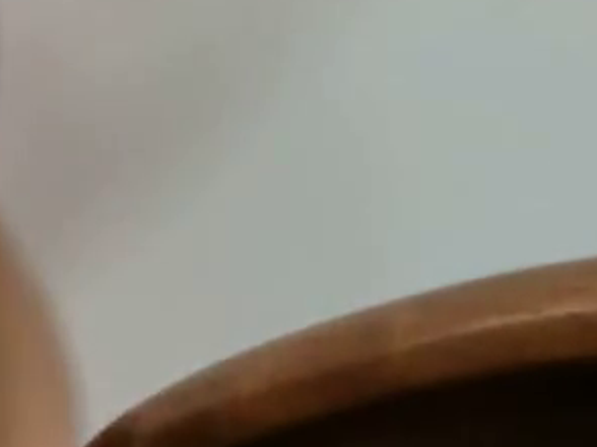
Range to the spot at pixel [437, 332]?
117 mm.
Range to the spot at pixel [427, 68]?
437 mm.
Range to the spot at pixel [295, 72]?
410 mm.
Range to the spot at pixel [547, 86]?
463 mm.
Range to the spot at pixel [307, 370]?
120 mm.
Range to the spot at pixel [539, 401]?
127 mm.
